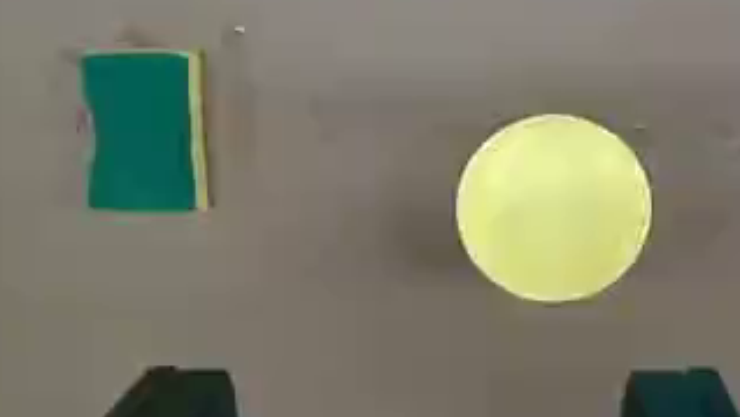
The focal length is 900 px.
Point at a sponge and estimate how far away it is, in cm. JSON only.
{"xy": [143, 94], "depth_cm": 58.0}
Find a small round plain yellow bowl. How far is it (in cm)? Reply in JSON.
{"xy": [557, 194], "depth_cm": 54.9}
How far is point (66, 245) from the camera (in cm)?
60.3
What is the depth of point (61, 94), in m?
0.582
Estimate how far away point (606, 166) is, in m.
0.547
